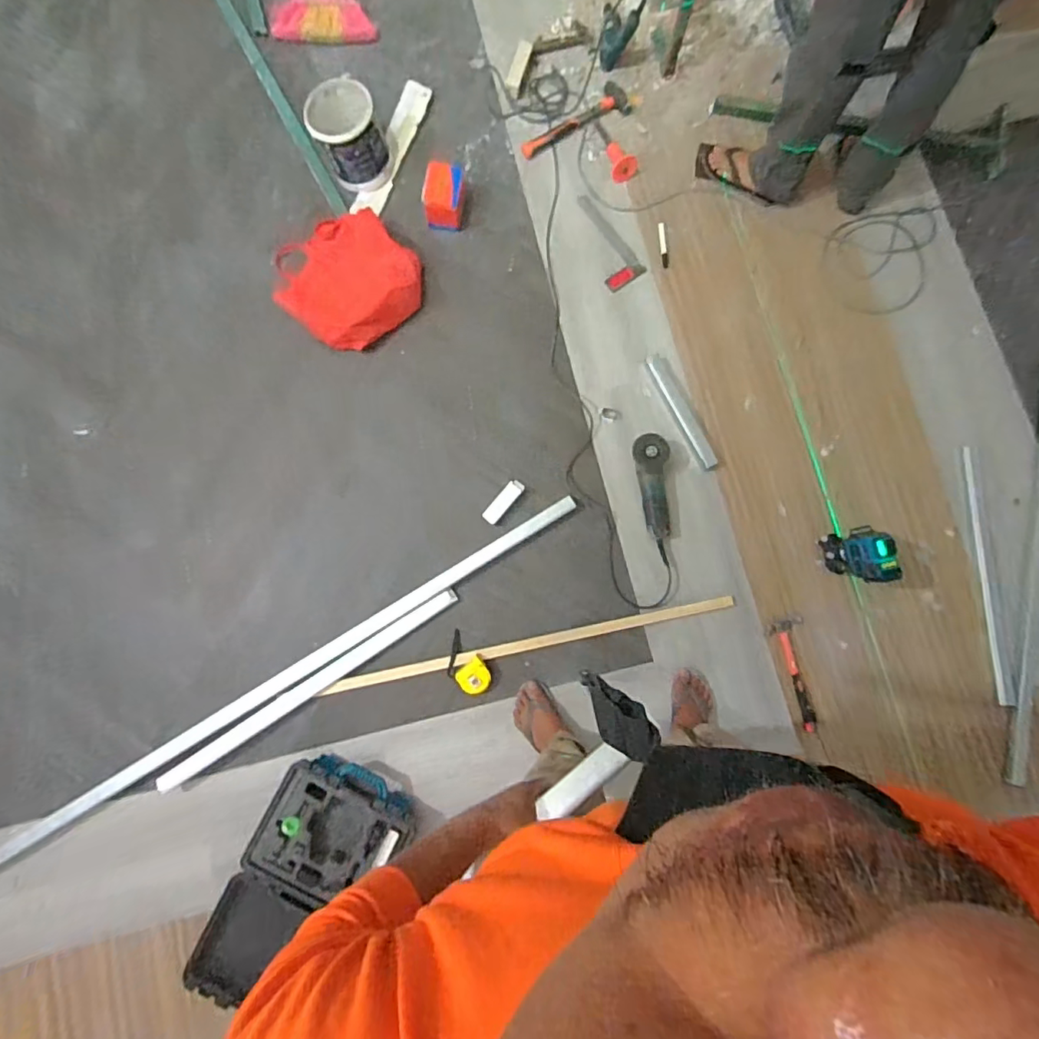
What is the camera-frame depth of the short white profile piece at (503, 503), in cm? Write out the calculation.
Edges: (521, 482), (487, 523)
Physical size parallel to the image plane ≈ 14.2 cm
Size in pixels = √((521 - 487)² + (523 - 482)²) = 53 px
Focal length ≈ 540 px
Distance from the camera = focal length · physical size / size in pixels = 540 · 14.2 / 53 = 144.7 cm
